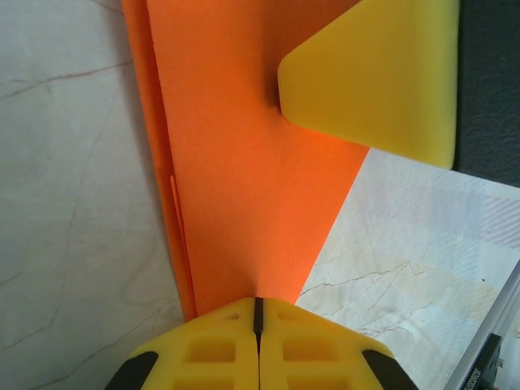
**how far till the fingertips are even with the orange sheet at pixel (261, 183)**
1 cm.

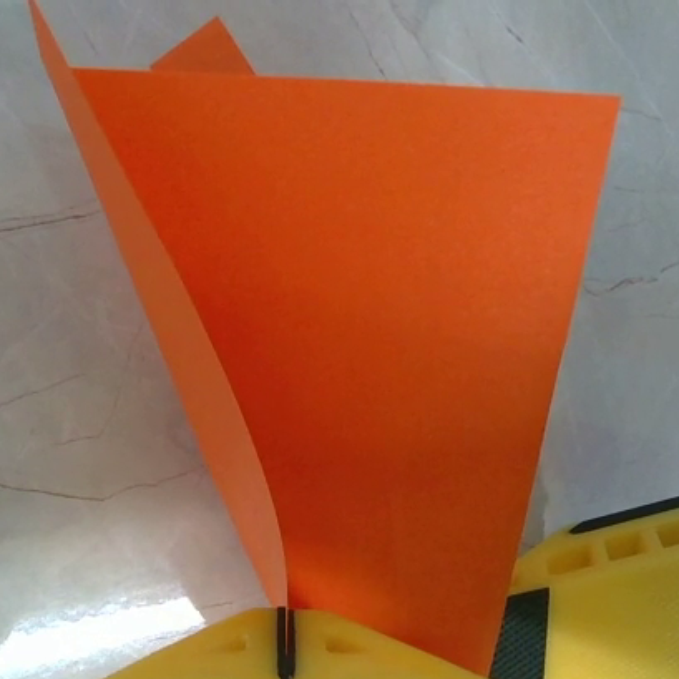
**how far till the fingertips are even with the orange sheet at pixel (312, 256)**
4 cm.

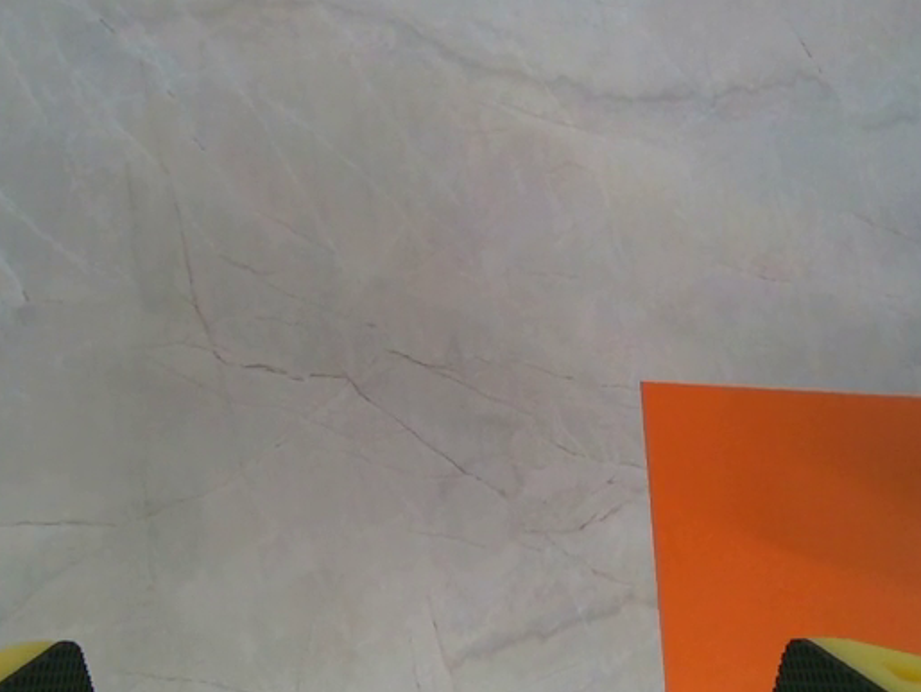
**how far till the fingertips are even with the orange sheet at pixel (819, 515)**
15 cm.

